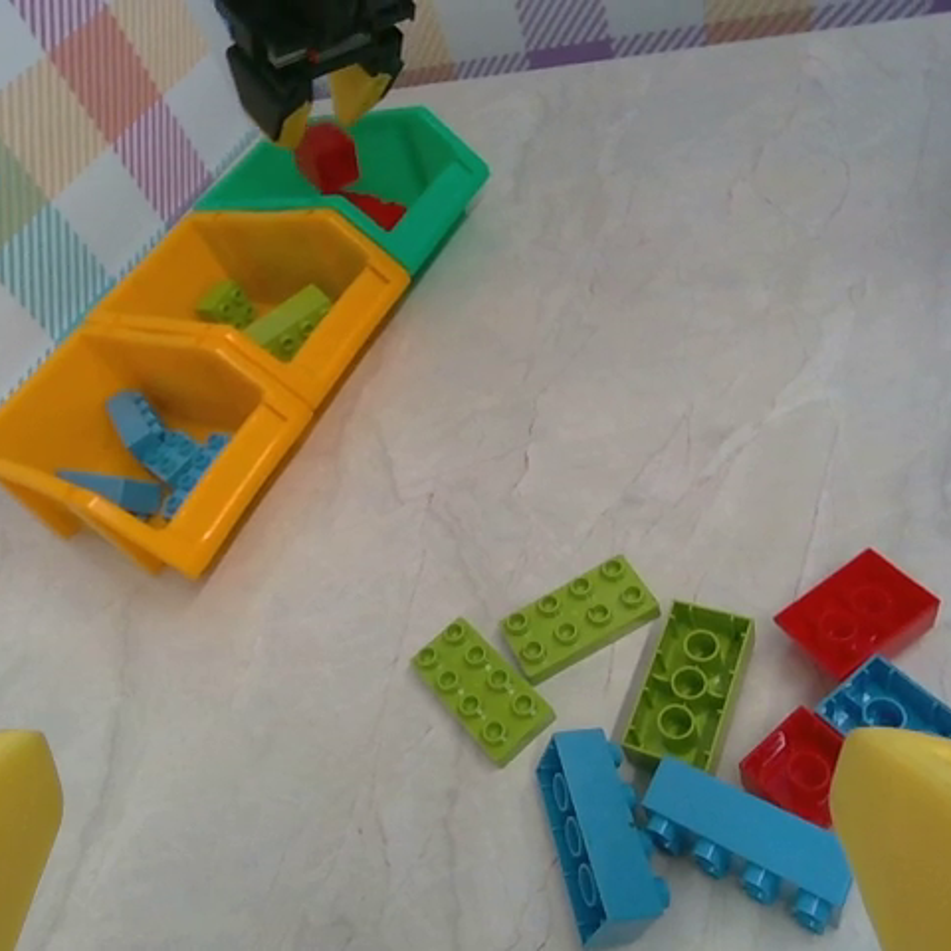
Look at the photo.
- Suppose the blue brick @ (702, 817) gets nudged to the right in the picture; would it end up more centred?
- No
- Turn this picture upside down. Is the blue brick @ (702, 817) then on the right or left of the shorter lime green brick @ (460, 668)?
- Left
